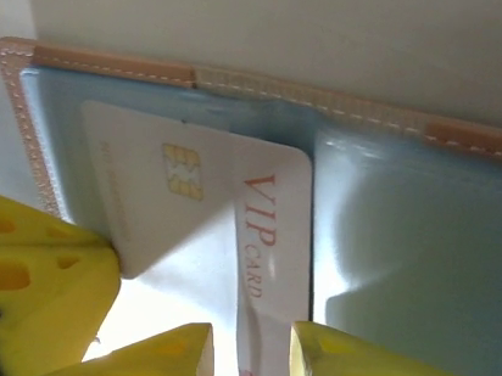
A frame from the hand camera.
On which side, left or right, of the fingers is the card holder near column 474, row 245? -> right
